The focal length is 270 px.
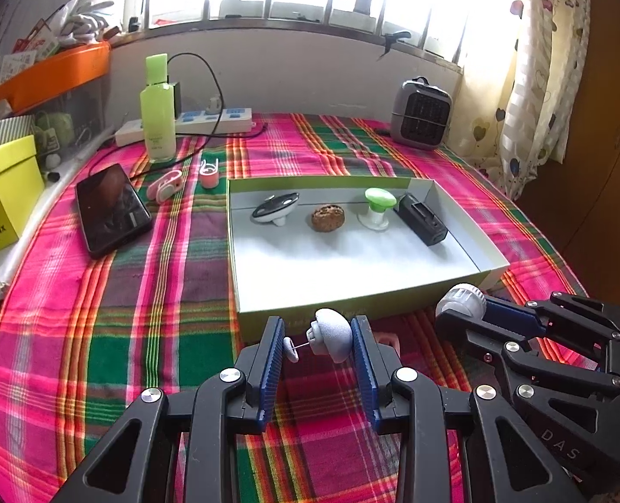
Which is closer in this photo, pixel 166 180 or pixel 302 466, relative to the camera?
pixel 302 466

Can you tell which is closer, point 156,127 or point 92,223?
point 92,223

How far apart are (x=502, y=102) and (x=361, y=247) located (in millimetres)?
728

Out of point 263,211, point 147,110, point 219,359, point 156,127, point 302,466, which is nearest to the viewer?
point 302,466

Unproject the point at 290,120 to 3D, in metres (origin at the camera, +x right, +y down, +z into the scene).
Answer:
(-0.040, -0.257, 0.479)

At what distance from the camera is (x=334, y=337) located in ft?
0.343

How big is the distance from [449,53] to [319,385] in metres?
0.880

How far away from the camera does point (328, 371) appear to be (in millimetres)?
156

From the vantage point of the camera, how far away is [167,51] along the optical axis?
398 millimetres

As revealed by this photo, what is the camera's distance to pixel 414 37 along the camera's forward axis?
507 mm

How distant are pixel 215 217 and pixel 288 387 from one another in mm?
169

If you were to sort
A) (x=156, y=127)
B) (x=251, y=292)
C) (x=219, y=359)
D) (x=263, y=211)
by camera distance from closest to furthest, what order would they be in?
(x=219, y=359) → (x=251, y=292) → (x=263, y=211) → (x=156, y=127)

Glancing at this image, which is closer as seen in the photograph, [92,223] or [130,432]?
[130,432]

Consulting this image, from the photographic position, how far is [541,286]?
0.236 metres

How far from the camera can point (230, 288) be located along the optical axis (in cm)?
19.1

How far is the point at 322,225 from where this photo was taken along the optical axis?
0.235 meters

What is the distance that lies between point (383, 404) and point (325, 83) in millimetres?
663

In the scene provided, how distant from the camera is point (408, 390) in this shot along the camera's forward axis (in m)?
0.068

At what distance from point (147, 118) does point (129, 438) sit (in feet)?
1.162

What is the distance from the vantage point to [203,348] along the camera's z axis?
6.12 inches

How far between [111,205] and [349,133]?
0.415 meters

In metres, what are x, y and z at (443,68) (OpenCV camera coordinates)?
(0.376, -0.528, 0.563)

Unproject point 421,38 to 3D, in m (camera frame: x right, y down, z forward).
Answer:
(0.296, -0.582, 0.507)
